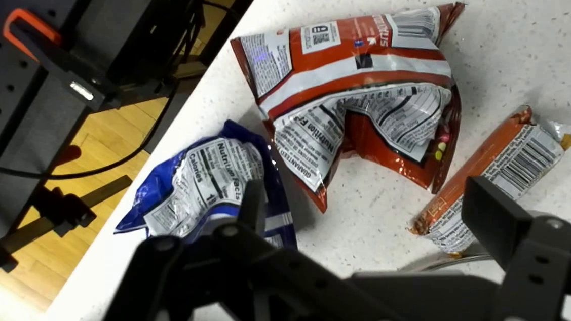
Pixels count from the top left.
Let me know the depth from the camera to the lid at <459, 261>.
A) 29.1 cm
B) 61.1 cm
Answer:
A)
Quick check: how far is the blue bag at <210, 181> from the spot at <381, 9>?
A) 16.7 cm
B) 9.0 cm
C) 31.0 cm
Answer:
A)
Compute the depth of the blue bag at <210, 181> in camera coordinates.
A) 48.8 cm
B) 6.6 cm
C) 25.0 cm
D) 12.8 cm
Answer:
C)
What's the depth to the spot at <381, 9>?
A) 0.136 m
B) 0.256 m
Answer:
B)
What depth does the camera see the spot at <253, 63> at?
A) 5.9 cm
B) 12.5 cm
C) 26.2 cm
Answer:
C)
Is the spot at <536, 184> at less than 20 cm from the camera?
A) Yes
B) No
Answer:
B)
